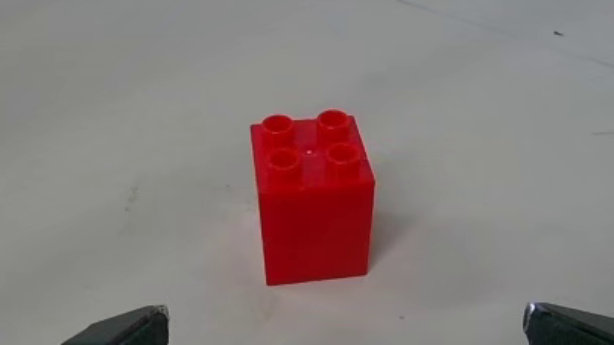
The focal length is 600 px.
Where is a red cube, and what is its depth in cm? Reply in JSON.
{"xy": [313, 196], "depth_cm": 15.4}
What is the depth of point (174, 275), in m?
0.180
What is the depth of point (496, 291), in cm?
17.1
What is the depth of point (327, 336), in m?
0.163
